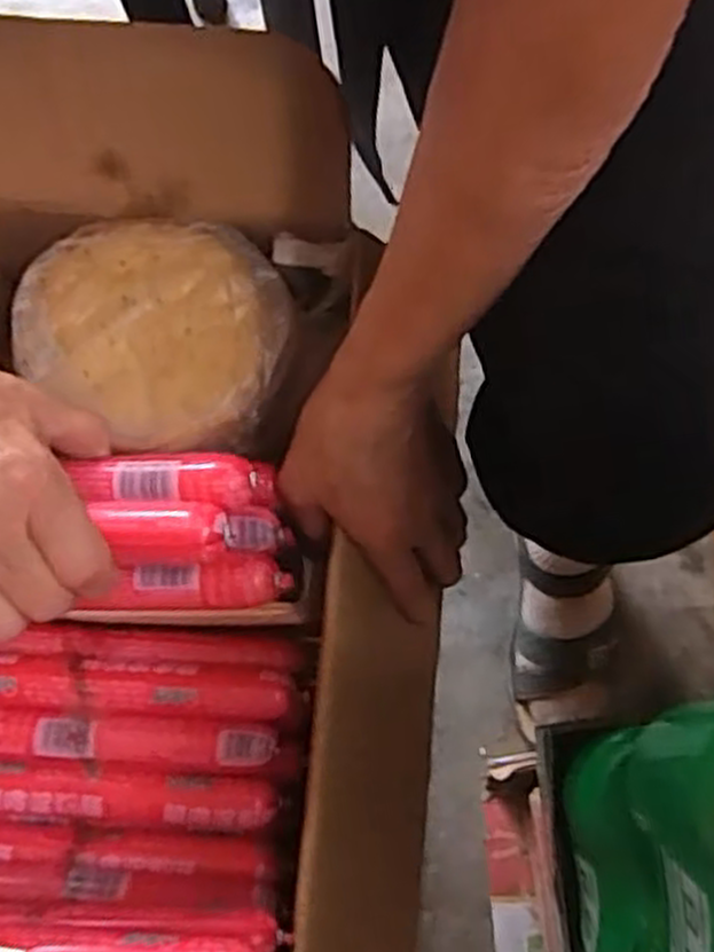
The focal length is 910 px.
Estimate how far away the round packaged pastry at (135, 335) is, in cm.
44.6
